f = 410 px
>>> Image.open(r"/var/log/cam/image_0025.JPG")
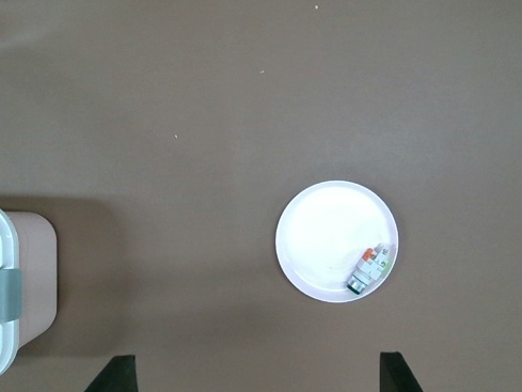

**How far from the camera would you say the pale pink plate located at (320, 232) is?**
Depth: 25 inches.

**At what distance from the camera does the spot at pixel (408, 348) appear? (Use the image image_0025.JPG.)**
Somewhere near 24 inches.

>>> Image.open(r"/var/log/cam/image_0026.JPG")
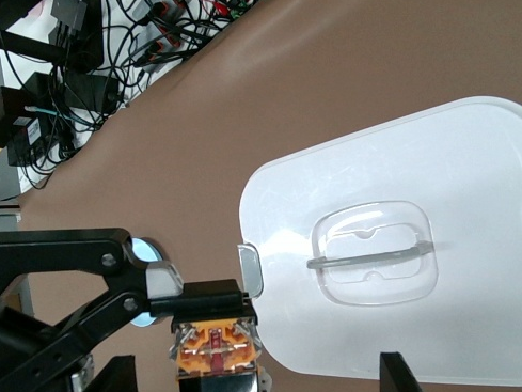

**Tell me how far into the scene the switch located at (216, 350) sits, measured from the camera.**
I'd say 8 inches.

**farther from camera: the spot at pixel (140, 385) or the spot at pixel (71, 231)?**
The spot at pixel (140, 385) is further.

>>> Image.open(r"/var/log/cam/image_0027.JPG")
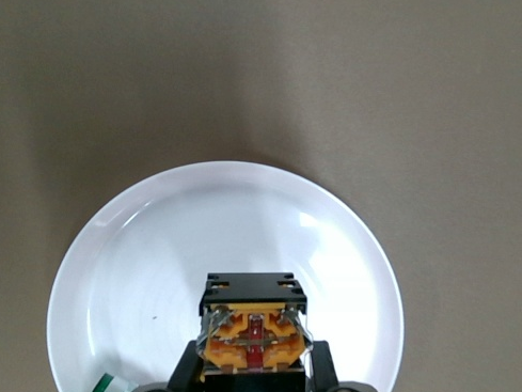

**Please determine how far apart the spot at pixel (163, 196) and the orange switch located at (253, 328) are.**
Estimated: 4 inches.

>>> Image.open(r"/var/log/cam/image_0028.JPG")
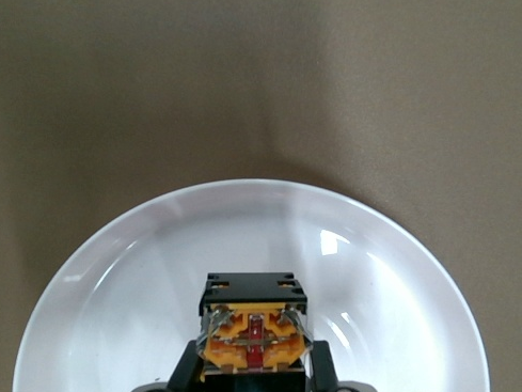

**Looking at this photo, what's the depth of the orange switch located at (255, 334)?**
The depth is 5 inches.

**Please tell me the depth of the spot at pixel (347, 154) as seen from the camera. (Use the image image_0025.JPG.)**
25 inches, roughly.

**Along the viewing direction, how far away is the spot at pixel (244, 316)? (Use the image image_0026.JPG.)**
8 inches, roughly.

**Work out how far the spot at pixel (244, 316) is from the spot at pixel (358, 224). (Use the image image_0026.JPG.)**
Looks like 8 inches.

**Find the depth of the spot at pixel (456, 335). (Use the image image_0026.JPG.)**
The spot at pixel (456, 335) sits about 13 inches away.

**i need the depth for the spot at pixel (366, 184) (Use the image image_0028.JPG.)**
Looks like 7 inches.

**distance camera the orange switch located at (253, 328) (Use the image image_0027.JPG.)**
Maybe 5 inches.

